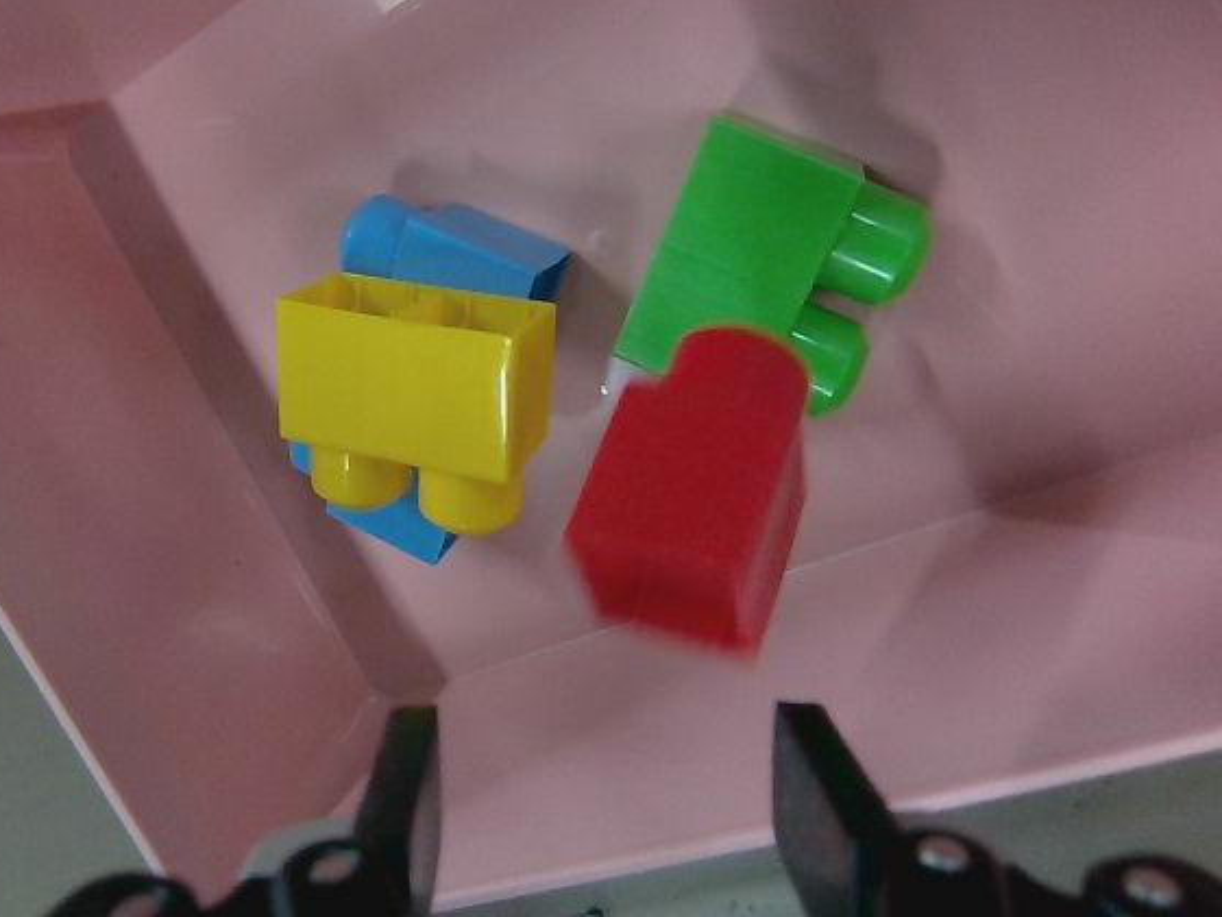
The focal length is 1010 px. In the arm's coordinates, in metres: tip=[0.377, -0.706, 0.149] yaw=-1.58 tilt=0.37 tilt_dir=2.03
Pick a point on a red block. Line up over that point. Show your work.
Red block: at (682, 526)
Where the gripper would land: (668, 625)
Gap right in the picture ~ 0.003 m
Gap up in the picture ~ 0.023 m
Picture right, in the arm's axes = (cos(yaw), sin(yaw)) = (cos(-1.58), sin(-1.58)) = (-0.009, -1.000)
Picture up, in the arm's axes = (-sin(yaw), cos(yaw)) = (1.000, -0.009)
Move = gap right * picture right + gap up * picture up = 0.003 * (-0.009, -1.000) + 0.023 * (1.000, -0.009) = (0.023, -0.003) m
Target = tip + move = (0.377, -0.706) + (0.023, -0.003) = (0.400, -0.709) m
Distance to move = sqrt(0.023**2 + (-0.003)**2) = 0.023 m
Lined up to begin with (within 0.02 m)? 0.023 >= 0.02, so no
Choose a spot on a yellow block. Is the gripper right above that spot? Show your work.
Yellow block: at (401, 373)
Where the gripper would land: (668, 625)
Gap right in the picture ~ -0.070 m
Gap up in the picture ~ 0.042 m
Picture right, in the arm's axes = (cos(yaw), sin(yaw)) = (cos(-1.58), sin(-1.58)) = (-0.009, -1.000)
Picture up, in the arm's axes = (-sin(yaw), cos(yaw)) = (1.000, -0.009)
Move = gap right * picture right + gap up * picture up = -0.070 * (-0.009, -1.000) + 0.042 * (1.000, -0.009) = (0.043, 0.070) m
Target = tip + move = (0.377, -0.706) + (0.043, 0.070) = (0.420, -0.636) m
Distance to move = sqrt(0.043**2 + 0.070**2) = 0.082 m
Lined up (within 0.02 m)? 0.082 >= 0.02, so no
